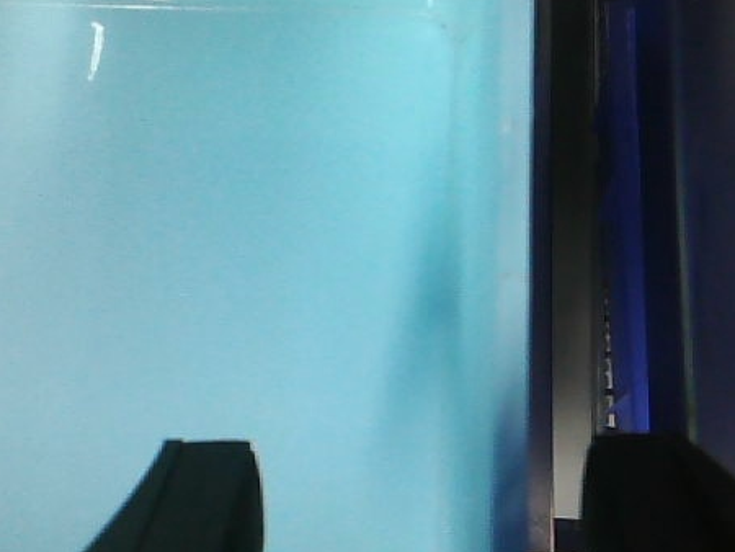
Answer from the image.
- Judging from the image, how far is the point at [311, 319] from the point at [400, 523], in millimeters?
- About 59 mm apart.
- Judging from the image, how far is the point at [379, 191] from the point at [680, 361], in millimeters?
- About 91 mm apart.
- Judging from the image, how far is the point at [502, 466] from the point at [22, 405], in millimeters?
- About 126 mm apart.
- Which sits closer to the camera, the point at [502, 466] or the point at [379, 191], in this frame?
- Going with the point at [502, 466].
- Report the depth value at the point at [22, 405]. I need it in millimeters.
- Somewhere near 207 mm.
